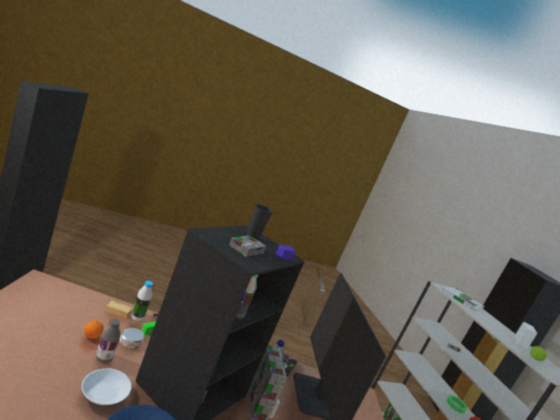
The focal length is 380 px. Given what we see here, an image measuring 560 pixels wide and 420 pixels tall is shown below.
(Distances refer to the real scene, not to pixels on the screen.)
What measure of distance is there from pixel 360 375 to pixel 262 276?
47.3 cm

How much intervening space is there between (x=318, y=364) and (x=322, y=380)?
9.7 cm

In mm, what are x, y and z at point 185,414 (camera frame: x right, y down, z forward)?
(-289, 627, 1162)

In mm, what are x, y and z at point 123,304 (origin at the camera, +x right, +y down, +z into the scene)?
(-664, 404, 1610)

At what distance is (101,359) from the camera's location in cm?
130.8

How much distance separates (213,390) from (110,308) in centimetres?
55.4

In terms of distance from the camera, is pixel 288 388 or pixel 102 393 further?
pixel 288 388

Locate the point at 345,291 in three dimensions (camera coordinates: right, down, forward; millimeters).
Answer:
(279, 350, 1618)

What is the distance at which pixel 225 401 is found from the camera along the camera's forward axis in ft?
4.44

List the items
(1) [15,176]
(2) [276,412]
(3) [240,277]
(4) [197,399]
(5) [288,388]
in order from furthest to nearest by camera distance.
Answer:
(1) [15,176] → (5) [288,388] → (2) [276,412] → (4) [197,399] → (3) [240,277]

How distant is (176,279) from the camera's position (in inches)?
46.61

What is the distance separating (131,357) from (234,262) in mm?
658

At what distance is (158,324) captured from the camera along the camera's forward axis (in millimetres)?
1228

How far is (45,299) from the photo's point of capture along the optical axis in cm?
149.6

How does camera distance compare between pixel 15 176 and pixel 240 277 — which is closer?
pixel 240 277

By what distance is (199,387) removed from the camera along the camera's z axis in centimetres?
113.3

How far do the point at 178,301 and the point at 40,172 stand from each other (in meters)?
1.66

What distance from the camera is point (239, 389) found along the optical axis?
1428 millimetres

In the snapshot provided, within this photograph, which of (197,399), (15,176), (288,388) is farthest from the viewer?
(15,176)

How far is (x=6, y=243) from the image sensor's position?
2.22m

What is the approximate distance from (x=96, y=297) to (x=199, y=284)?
758 millimetres

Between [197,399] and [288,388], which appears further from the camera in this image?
[288,388]

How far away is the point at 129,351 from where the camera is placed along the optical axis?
141.2 centimetres
